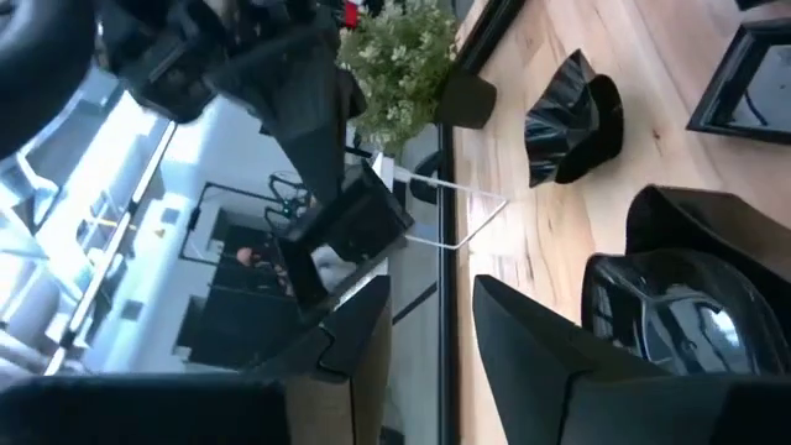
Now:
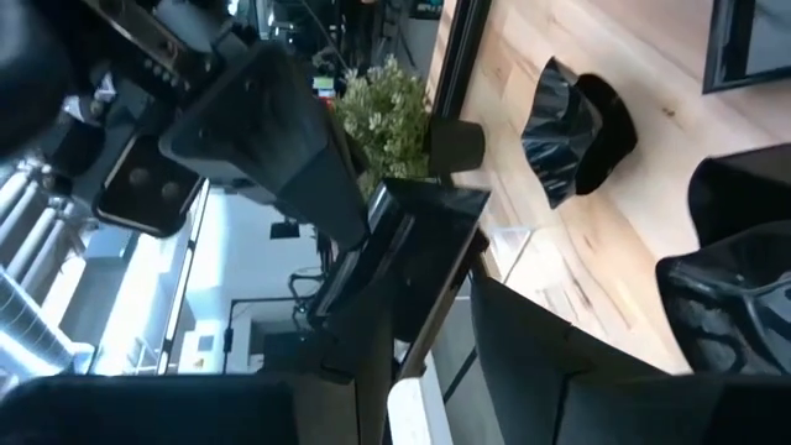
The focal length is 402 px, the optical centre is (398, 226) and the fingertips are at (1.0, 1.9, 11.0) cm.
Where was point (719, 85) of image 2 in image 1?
[702, 126]
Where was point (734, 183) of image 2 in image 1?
[667, 210]
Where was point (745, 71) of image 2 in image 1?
[727, 120]
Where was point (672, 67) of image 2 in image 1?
[675, 94]
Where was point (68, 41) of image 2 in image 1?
out of view
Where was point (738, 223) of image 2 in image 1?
[660, 242]
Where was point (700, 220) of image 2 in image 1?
[632, 232]
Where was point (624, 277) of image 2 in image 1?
[567, 261]
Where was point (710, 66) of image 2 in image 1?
[702, 104]
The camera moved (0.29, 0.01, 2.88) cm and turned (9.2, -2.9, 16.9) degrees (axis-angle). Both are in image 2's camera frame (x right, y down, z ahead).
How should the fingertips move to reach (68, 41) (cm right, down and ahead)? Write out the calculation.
In image 1: out of view, so can't triangulate
Depth ≈ 12.7 cm
Right of the camera ≈ -10.6 cm
Down from the camera ≈ -5.9 cm
Offset = (right, down, depth) - fingertips = (-10.6, -5.9, 12.7) - (1.0, 1.9, 11.0) = (-11.6, -7.8, 1.7) cm
Between the fingers? no
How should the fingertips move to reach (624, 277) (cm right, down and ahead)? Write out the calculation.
In image 1: (567, 261)
Lens distortion: small, but the shift is too small to rely on once the turn is undone
Depth ≈ 29.5 cm
Right of the camera ≈ 16.8 cm
Down from the camera ≈ 3.7 cm
Offset = (right, down, depth) - fingertips = (16.8, 3.7, 29.5) - (1.0, 1.9, 11.0) = (15.8, 1.8, 18.5) cm
Between the fingers? no
